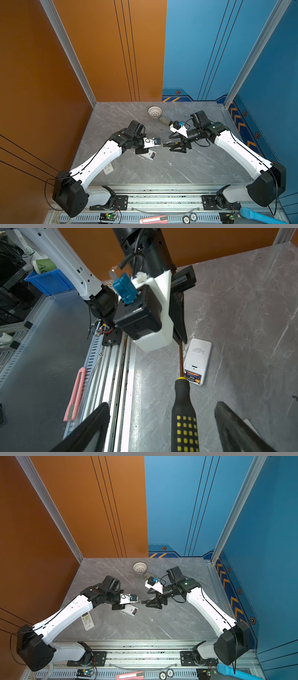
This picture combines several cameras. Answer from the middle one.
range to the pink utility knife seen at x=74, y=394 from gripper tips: 39.0 cm
